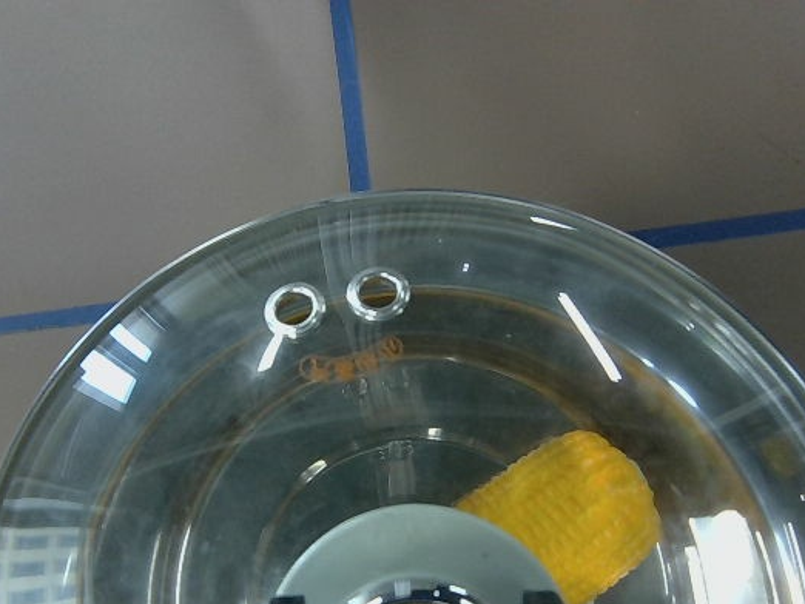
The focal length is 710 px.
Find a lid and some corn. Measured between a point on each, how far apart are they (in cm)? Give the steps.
Lid: pixel (352, 355), depth ≈ 22.8 cm
Corn: pixel (575, 499), depth ≈ 22.7 cm
Difference across the image ≈ 8.5 cm
Depth difference = 22.8 − 22.7 = 0.1 cm
Straight-line distance = √(difference across the image² + depth difference²) = √(8.5² + 0.1²) = 8.5 cm
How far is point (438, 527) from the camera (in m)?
0.157
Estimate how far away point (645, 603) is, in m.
0.234
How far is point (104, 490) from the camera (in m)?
0.213
